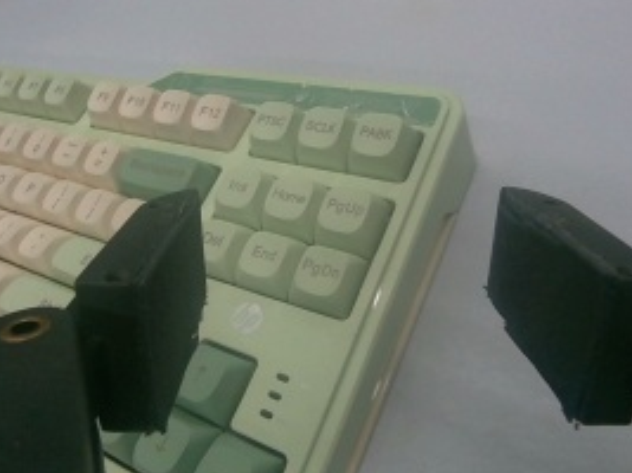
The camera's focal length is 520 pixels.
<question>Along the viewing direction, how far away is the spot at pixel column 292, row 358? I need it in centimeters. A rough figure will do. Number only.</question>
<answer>14</answer>
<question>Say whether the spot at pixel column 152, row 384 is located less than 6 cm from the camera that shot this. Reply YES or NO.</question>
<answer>NO</answer>
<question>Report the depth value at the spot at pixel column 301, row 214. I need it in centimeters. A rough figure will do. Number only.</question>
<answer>15</answer>
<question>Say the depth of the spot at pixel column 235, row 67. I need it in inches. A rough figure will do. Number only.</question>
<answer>10</answer>
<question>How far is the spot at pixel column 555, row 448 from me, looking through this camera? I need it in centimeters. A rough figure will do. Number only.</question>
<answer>13</answer>
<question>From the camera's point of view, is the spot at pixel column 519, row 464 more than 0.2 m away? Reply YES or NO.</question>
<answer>NO</answer>
